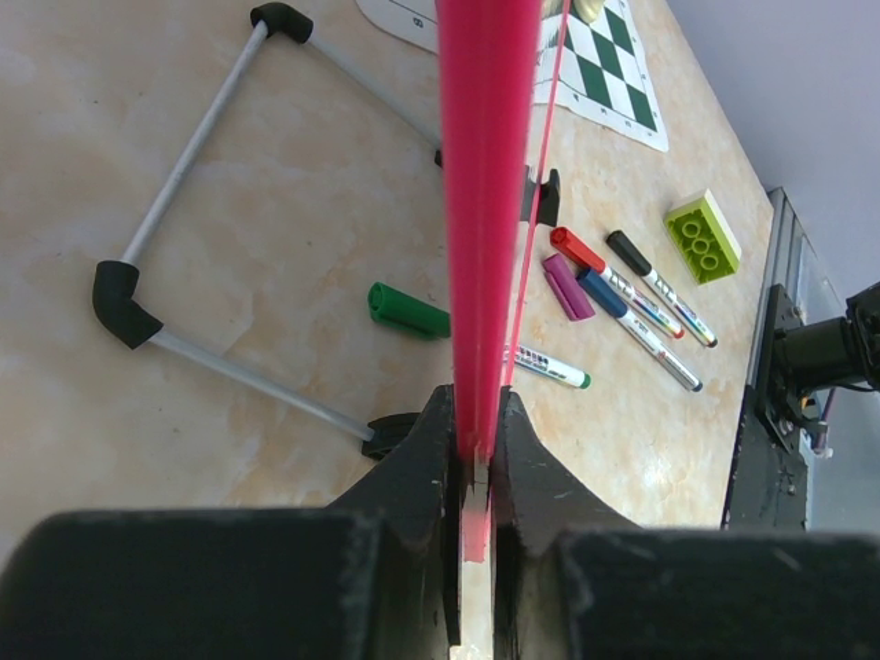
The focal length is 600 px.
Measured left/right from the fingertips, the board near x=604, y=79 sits 10 centimetres right.
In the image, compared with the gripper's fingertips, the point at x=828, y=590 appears lower.
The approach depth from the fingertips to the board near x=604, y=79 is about 37 centimetres.
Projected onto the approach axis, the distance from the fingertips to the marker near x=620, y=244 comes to 22 centimetres.
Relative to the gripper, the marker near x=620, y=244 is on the right.
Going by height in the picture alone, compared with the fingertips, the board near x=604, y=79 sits higher.
